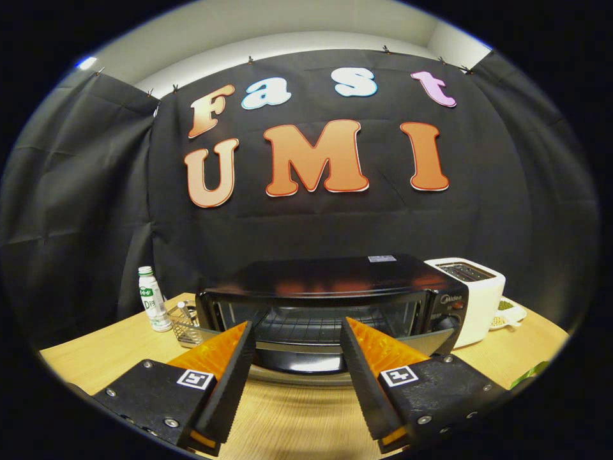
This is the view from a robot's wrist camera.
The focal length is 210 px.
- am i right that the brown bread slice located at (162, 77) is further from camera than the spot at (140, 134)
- No brown bread slice in view, so I can't say.
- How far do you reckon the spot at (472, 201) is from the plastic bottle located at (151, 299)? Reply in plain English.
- Looks like 1006 mm.
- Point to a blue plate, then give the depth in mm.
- No blue plate in view, so I can't say.
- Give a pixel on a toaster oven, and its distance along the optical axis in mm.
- (334, 299), 185 mm
